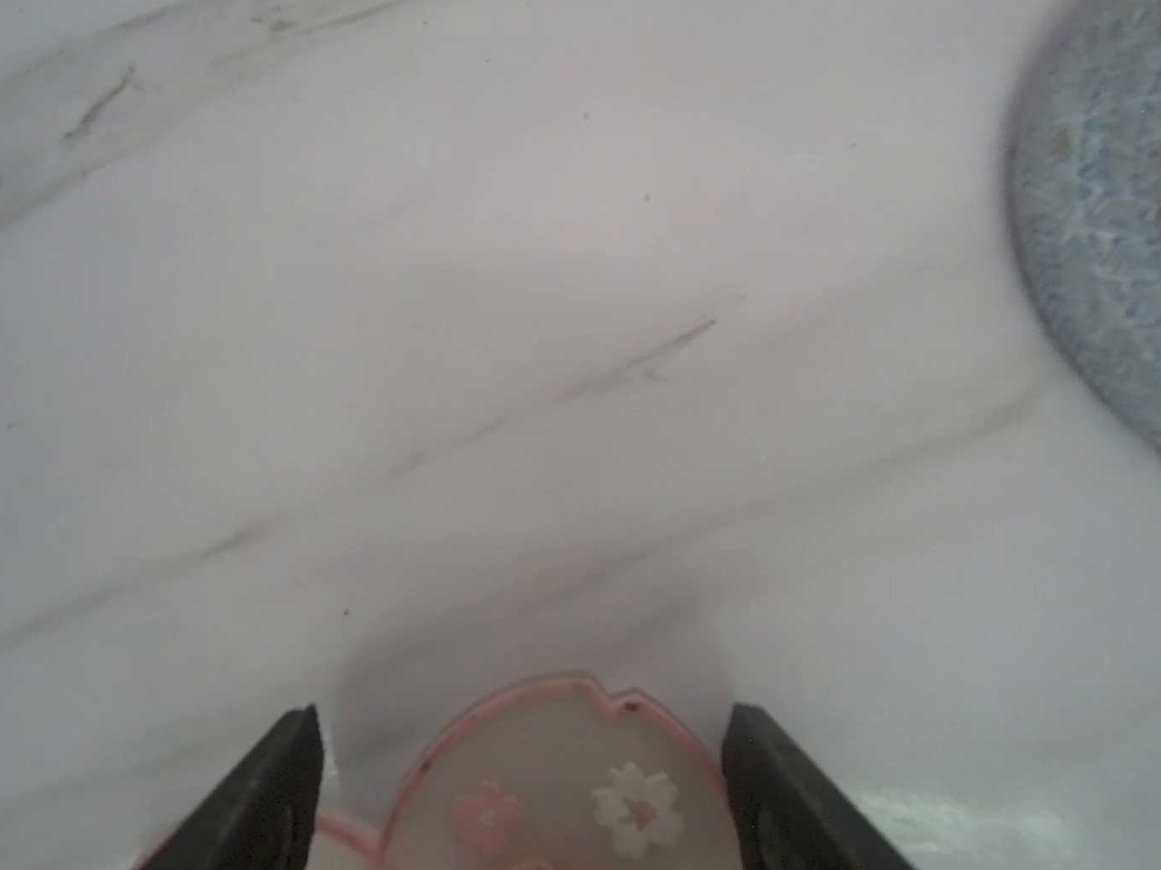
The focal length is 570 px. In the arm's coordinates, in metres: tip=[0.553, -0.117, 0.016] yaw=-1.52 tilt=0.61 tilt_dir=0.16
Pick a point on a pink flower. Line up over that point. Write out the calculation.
Pink flower: at (489, 809)
Where the gripper would land: (527, 732)
Error right in the image ≈ -0.007 m
Error up in the image ≈ -0.013 m
Image right, in the arm's axes = (cos(yaw), sin(yaw)) = (cos(-1.52), sin(-1.52)) = (0.051, -0.999)
Image up, in the arm's axes = (-sin(yaw), cos(yaw)) = (0.999, 0.051)
Move = error right × image right + error up × image up = -0.007 × (0.051, -0.999) + (-0.013) × (0.999, 0.051) = (-0.013, 0.006) m
Target = tip + move = (0.553, -0.117) + (-0.013, 0.006) = (0.540, -0.111) m
Length of the move = √((-0.013)² + 0.006²) = 0.014 m
Lined up before moving (within 0.02 m)? 0.014 < 0.02, so yes
